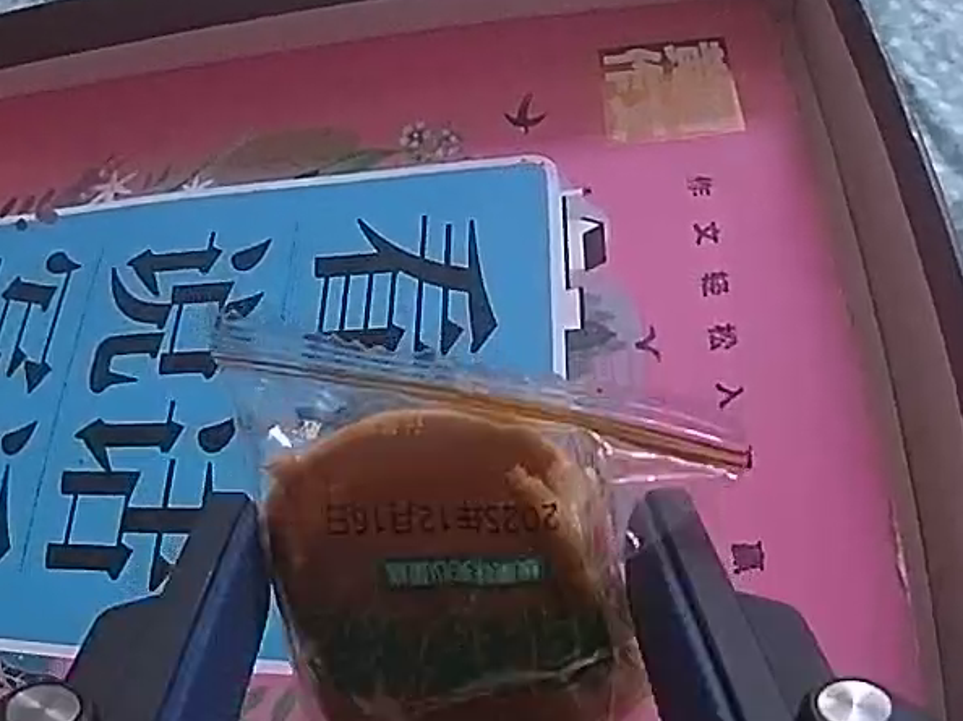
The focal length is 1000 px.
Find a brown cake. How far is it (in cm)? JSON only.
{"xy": [441, 548], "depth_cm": 11.1}
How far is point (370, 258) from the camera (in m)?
0.215
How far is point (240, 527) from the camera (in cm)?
10.9
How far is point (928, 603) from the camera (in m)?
0.144
